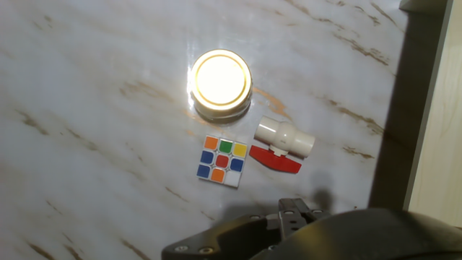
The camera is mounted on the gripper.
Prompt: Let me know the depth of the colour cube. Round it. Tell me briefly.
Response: Around 40 cm.

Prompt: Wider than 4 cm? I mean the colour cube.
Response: yes

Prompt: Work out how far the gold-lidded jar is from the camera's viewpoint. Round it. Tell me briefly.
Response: Looks like 37 cm.

